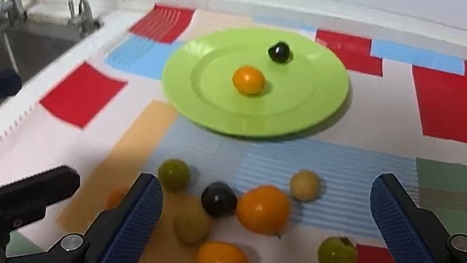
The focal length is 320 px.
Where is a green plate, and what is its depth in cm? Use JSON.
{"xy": [210, 115], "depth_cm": 31.5}
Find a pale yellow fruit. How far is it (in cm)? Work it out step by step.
Pixel: (305, 184)
Opposite edges: (288, 186), (322, 186)
Size in the image = 322 - 288 = 34 px
True size ≈ 2.7 cm
Distance = focal length × true size / size in the image = 320 × 2.7 / 34 = 25.4 cm
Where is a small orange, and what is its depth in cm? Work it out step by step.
Pixel: (249, 80)
Opposite edges: (233, 73), (264, 88)
Size in the image = √((264 - 233)² + (88 - 73)²) = 34 px
True size ≈ 3.8 cm
Distance = focal length × true size / size in the image = 320 × 3.8 / 34 = 35.8 cm
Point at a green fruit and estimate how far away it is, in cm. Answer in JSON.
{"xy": [174, 174], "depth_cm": 24.4}
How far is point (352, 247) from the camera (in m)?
0.20
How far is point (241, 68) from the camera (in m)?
0.35
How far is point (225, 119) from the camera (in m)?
0.31
